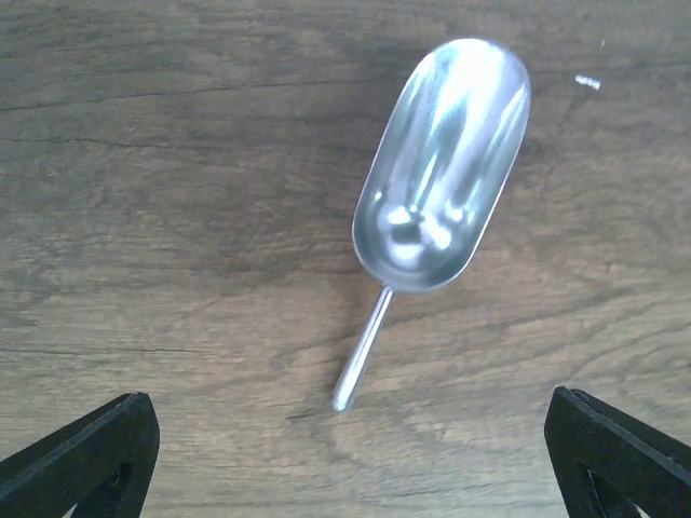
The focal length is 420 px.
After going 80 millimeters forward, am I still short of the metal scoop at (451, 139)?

yes

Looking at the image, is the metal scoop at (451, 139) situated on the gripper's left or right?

right

